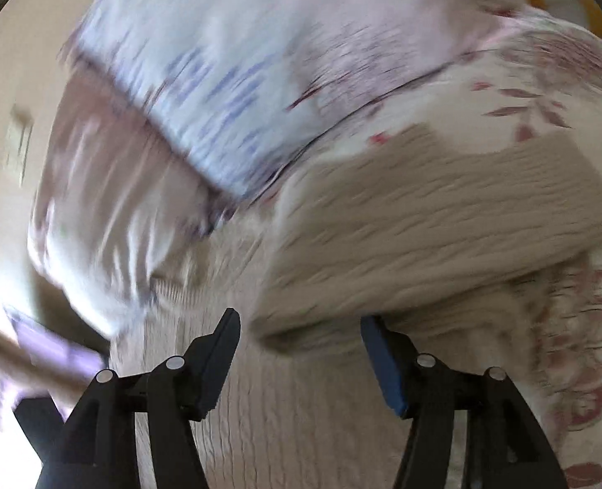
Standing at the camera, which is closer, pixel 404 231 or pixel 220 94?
pixel 404 231

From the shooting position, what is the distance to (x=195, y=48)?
0.173 meters

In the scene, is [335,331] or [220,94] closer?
[335,331]

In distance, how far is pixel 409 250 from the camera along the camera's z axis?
0.102 m

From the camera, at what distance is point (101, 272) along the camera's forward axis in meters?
0.313

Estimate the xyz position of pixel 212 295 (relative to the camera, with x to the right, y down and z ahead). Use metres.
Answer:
(-0.093, 0.054, 0.255)

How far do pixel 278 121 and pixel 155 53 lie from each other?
156 mm

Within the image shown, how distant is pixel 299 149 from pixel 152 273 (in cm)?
26.4

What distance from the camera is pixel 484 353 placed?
8.4cm

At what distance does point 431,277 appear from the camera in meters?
0.093

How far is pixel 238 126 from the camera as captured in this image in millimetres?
238

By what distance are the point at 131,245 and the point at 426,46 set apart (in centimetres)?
43.1

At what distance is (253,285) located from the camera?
0.214 meters

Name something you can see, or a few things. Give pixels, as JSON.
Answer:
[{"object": "sweater", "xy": [426, 226]}]

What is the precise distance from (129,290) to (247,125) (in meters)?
0.323

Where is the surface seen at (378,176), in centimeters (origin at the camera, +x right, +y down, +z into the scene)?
(4.1, -3.6, 12.9)

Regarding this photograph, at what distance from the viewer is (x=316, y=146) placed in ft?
0.836

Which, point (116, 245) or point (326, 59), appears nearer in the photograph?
point (326, 59)
